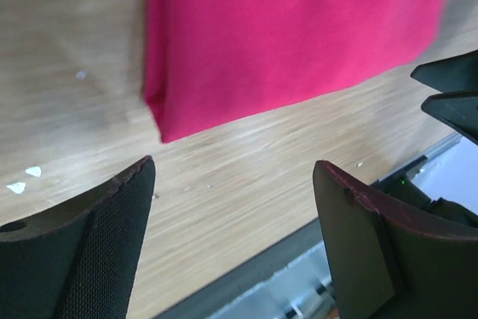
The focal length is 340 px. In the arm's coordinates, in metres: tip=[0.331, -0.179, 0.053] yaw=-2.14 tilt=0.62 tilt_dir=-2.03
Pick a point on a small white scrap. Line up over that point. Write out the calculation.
Small white scrap: at (18, 187)
Spot straight below the gripper: (210, 132)
Error right in the picture ~ -0.084 m
Error up in the picture ~ -0.005 m
Picture right, in the arm's axes = (cos(yaw), sin(yaw)) = (cos(-2.14), sin(-2.14)) = (-0.539, -0.842)
Picture up, in the arm's axes = (-sin(yaw), cos(yaw)) = (0.842, -0.539)
Move = error right * picture right + error up * picture up = -0.084 * (-0.539, -0.842) + (-0.005) * (0.842, -0.539) = (0.041, 0.073) m
Goal = tip + move = (0.331, -0.179) + (0.041, 0.073) = (0.372, -0.106) m
Length of the move = sqrt(0.041**2 + 0.073**2) = 0.084 m
Lined up before moving (within 0.02 m)? 0.084 >= 0.02, so no
